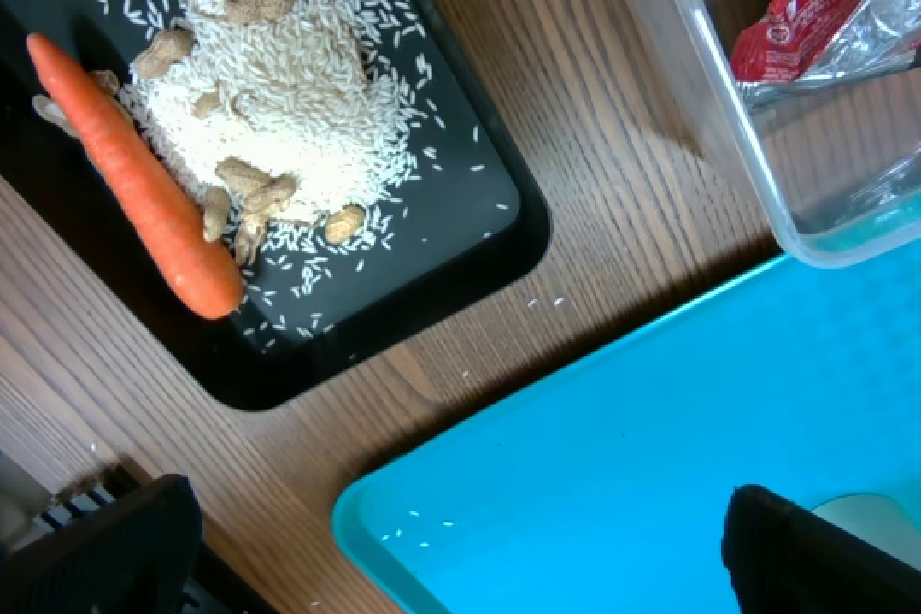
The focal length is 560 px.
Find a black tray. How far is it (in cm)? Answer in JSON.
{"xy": [467, 245], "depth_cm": 27.8}
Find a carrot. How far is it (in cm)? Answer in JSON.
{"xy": [200, 274], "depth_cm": 25.7}
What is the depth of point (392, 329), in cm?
28.2
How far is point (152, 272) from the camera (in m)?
0.271
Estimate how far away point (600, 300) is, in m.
0.293
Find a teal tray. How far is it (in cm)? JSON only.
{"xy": [812, 385], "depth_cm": 31.1}
